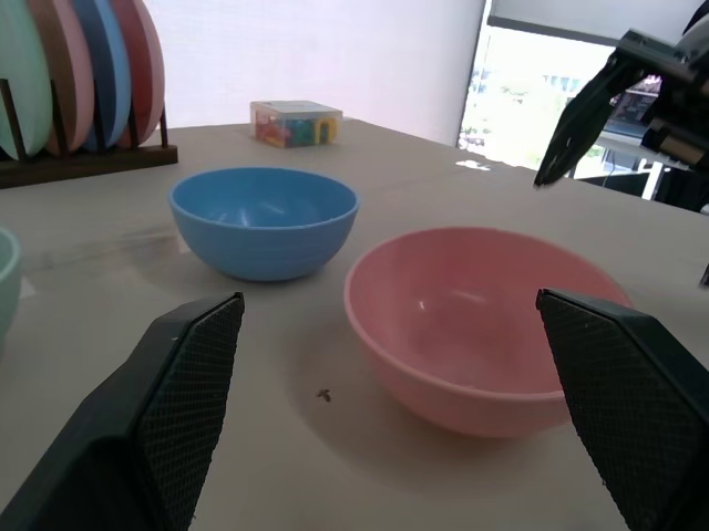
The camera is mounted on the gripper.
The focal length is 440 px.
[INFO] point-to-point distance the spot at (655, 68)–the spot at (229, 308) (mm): 248
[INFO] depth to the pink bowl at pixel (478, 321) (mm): 272
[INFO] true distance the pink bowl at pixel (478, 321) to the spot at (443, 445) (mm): 98
